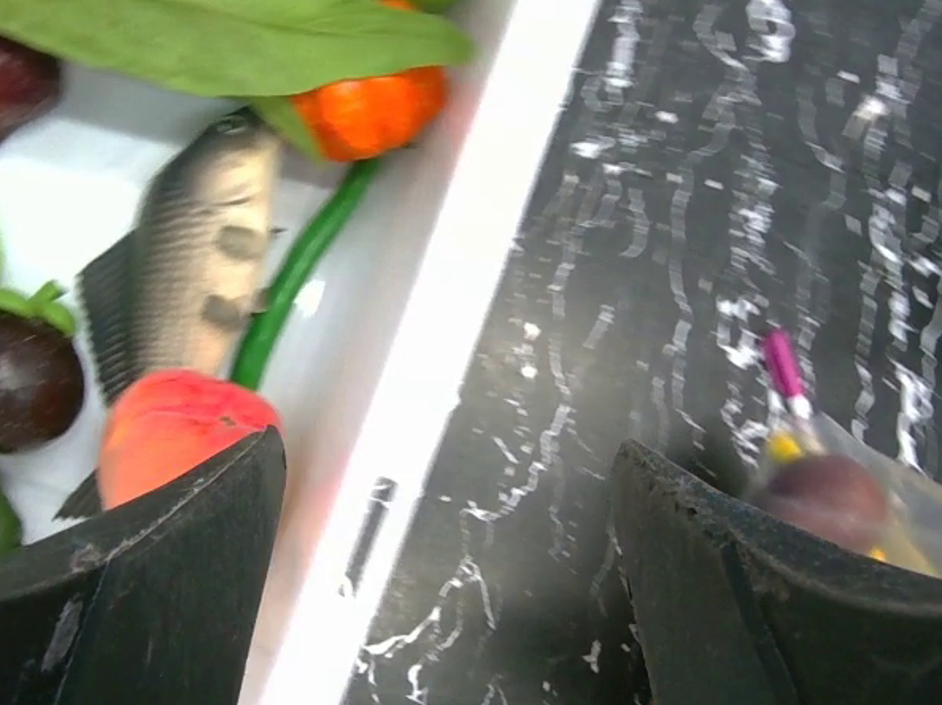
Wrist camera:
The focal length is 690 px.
Input: Looking at the grey toy fish at (x=172, y=294), how wide is it?
Output: Roughly 6.2 centimeters.
Input: Check the length of the grey toy fish at (x=172, y=294).
Output: Roughly 13.6 centimeters.
Input: In three-dimensional space, how far apart are the green stem at (x=332, y=218) and the grey toy fish at (x=172, y=294)?
Output: Roughly 8.4 centimeters.
